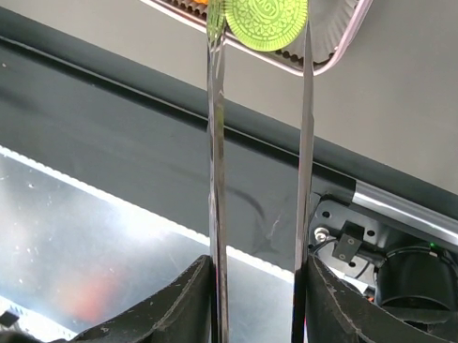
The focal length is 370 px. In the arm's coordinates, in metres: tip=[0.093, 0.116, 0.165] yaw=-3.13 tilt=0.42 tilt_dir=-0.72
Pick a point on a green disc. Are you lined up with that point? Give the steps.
Green disc: pixel (265, 13)
Spot straight below the gripper: (329, 123)
Gap right in the image ~ -0.015 m
Gap up in the image ~ 0.083 m
Image right, in the arm's axes = (cos(yaw), sin(yaw)) = (cos(-3.13), sin(-3.13)) = (-1.000, -0.012)
Image up, in the arm's axes = (-sin(yaw), cos(yaw)) = (0.012, -1.000)
Move = gap right * image right + gap up * image up = -0.015 * (-1.000, -0.012) + 0.083 * (0.012, -1.000) = (0.016, -0.083) m
Goal = tip + move = (0.093, 0.116) + (0.016, -0.083) = (0.109, 0.033) m
Distance to move = sqrt(0.016**2 + (-0.083)**2) = 0.085 m
Lined up (within 0.02 m)? 0.085 >= 0.02, so no
